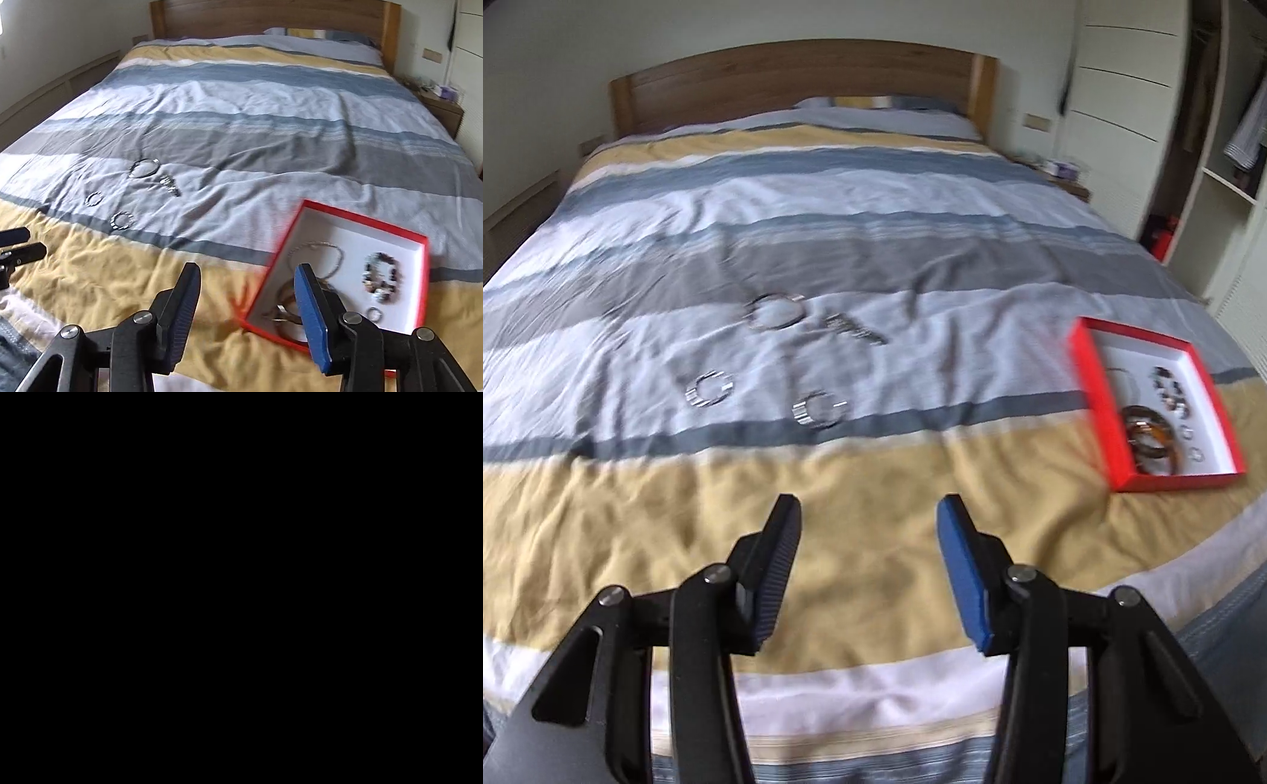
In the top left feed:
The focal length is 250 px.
> Quick one: depth of the wooden headboard at (274, 13)? Tell me briefly.
Close to 1.416 meters.
> Quick one: depth of the point at (128, 7)? Tell me briefly.
Close to 1.563 meters.
> Quick one: depth of the bedside table at (443, 108)? Tell me briefly.
Close to 1.198 meters.
> Quick one: depth of the point at (162, 23)? Tell me briefly.
Close to 1.618 meters.
> Quick one: depth of the point at (126, 272)? Tell me briefly.
Close to 0.332 meters.
